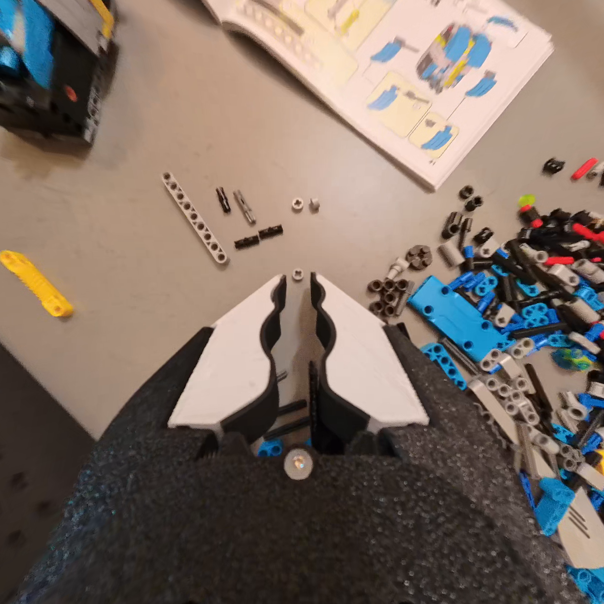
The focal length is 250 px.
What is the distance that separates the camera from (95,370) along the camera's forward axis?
0.542 feet

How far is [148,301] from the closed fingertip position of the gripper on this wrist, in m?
0.103

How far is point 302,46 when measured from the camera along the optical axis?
0.163 meters

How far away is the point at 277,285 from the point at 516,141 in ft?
0.622

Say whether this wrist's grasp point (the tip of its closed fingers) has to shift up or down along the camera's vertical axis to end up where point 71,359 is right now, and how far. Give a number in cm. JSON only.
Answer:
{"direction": "down", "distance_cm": 5.3}

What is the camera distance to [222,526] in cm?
4.3

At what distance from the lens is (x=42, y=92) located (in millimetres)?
142

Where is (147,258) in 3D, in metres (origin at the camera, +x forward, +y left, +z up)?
(0.169, 0.103, 0.029)

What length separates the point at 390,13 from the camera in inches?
6.56

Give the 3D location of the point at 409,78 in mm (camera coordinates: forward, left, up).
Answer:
(169, -72, 149)

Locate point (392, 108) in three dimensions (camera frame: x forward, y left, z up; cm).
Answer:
(16.8, -6.0, 12.9)

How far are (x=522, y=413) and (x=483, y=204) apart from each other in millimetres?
130

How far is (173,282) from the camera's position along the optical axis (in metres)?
0.168

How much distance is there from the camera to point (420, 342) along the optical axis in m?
0.164

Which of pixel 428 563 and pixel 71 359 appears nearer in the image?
pixel 428 563

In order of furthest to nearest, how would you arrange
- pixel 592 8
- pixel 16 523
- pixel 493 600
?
pixel 592 8
pixel 16 523
pixel 493 600

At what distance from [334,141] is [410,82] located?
0.063 meters

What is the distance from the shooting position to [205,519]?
44mm

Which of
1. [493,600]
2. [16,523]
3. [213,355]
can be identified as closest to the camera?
[493,600]

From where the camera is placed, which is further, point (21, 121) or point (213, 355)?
point (21, 121)

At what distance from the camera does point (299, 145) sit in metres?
0.172

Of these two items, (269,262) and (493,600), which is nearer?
(493,600)

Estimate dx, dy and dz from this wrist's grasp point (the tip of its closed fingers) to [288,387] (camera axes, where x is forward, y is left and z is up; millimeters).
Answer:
(11, 8, -70)

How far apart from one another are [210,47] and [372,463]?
0.838 feet

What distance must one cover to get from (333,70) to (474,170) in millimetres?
114

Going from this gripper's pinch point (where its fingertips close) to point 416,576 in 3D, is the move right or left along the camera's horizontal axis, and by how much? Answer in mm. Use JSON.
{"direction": "right", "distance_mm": 18}

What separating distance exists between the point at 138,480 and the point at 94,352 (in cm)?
15.3
